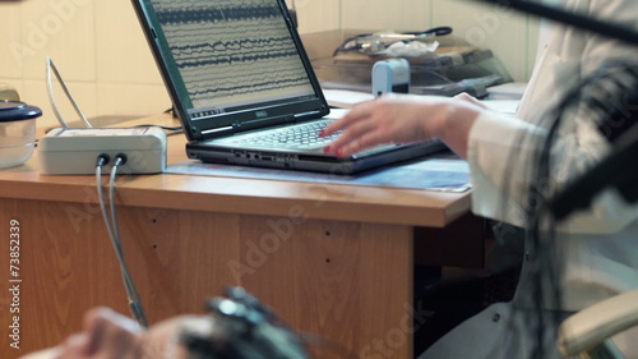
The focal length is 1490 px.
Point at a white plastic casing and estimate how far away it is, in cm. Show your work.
Pixel: (102, 142)
Edge pixels: (38, 152), (165, 148)
Size in pixels = sqrt((165 - 38)**2 + (152 - 148)**2) = 127 px
Real size ~ 20.5 cm
Distance from the camera = focal length * real size / size in pixels = 1490 * 20.5 / 127 = 240.5 cm
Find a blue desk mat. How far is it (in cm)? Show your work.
Pixel: (387, 175)
Edge pixels: (165, 170), (468, 175)
Size in pixels = sqrt((468 - 165)**2 + (175 - 170)**2) = 303 px
Real size ~ 49.3 cm
Distance from the camera = focal length * real size / size in pixels = 1490 * 49.3 / 303 = 242.4 cm
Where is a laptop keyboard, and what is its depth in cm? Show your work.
Pixel: (290, 137)
Edge pixels: (231, 141), (340, 132)
Size in pixels = sqrt((340 - 231)**2 + (141 - 132)**2) = 109 px
Real size ~ 18.9 cm
Distance from the camera = focal length * real size / size in pixels = 1490 * 18.9 / 109 = 258.4 cm
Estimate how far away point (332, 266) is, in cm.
234.5
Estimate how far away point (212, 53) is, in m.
2.657
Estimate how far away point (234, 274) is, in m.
2.404
